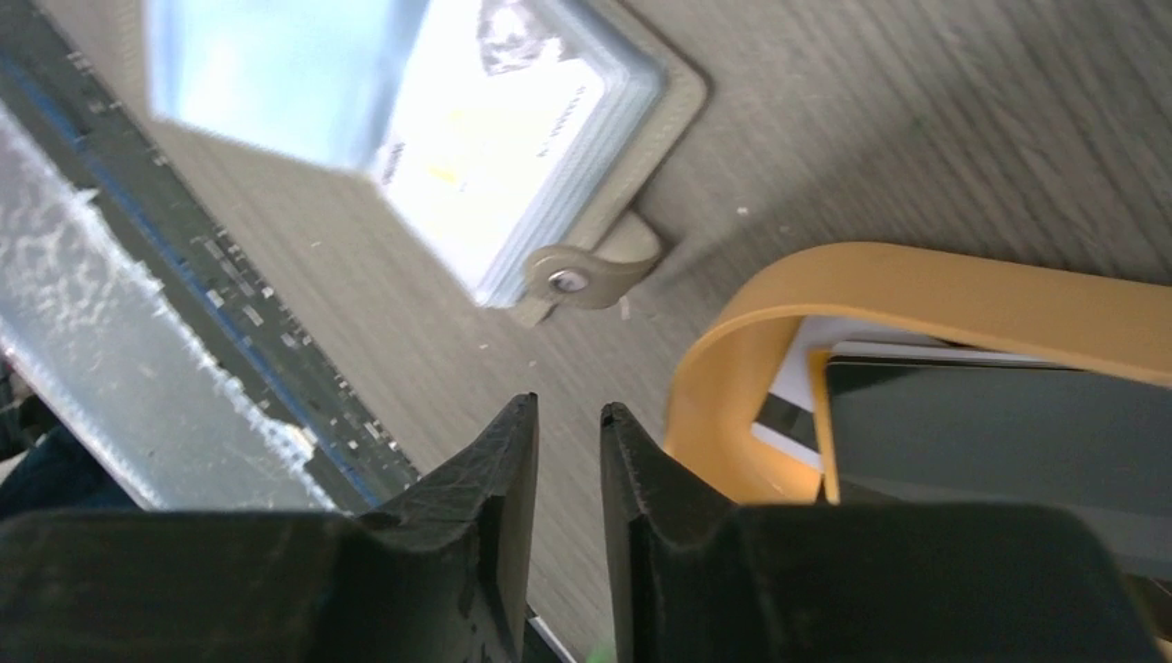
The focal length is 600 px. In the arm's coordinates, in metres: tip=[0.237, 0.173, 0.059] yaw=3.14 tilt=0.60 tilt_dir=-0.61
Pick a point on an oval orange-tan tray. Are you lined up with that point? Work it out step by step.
Oval orange-tan tray: at (1084, 321)
Where the gripper would land, going straight down: (649, 321)
Offset right in the image: about 0.093 m
Offset up in the image: about 0.043 m
Image right, in the arm's axes = (cos(yaw), sin(yaw)) = (cos(3.14), sin(3.14)) = (-1.000, 0.002)
Image up, in the arm's axes = (-sin(yaw), cos(yaw)) = (-0.002, -1.000)
Move = offset right * image right + offset up * image up = 0.093 * (-1.000, 0.002) + 0.043 * (-0.002, -1.000) = (-0.093, -0.043) m
Goal = tip + move = (0.237, 0.173) + (-0.093, -0.043) = (0.144, 0.130) m
Length of the move = sqrt((-0.093)^2 + (-0.043)^2) = 0.102 m
Lined up (within 0.02 m)? 0.102 >= 0.02, so no
